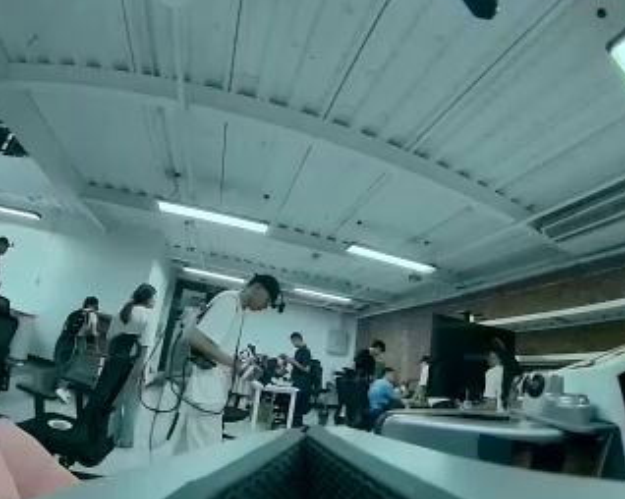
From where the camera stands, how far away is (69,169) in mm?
2889

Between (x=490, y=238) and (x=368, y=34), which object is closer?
(x=368, y=34)

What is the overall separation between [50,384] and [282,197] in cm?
382.7

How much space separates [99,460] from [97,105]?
2.73 meters

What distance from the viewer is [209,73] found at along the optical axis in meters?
1.91

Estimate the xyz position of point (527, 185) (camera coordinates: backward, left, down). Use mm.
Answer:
(-2539, -2077, -668)

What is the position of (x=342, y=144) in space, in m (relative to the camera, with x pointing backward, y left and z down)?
(-2.239, -0.233, -0.809)

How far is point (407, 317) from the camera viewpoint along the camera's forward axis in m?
5.16

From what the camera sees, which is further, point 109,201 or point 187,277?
point 187,277

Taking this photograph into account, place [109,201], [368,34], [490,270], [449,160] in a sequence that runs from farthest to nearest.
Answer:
[490,270] > [109,201] > [449,160] > [368,34]

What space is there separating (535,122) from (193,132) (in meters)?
2.77

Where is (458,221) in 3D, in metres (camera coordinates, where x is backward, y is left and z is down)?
(-3.334, -1.725, -0.365)

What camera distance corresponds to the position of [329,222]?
3890 millimetres

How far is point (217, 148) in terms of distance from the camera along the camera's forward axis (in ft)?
8.84

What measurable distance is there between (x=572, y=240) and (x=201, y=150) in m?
4.06

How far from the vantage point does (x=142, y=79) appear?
6.026ft

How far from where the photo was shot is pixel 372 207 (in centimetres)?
338.4

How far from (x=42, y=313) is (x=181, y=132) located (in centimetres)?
354.6

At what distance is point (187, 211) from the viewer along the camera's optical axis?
118.39 inches

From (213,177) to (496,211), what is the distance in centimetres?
296.7

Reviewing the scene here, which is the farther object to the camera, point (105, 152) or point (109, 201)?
point (109, 201)

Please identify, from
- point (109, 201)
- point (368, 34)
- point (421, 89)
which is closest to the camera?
point (368, 34)

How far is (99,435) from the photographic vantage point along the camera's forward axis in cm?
125.6
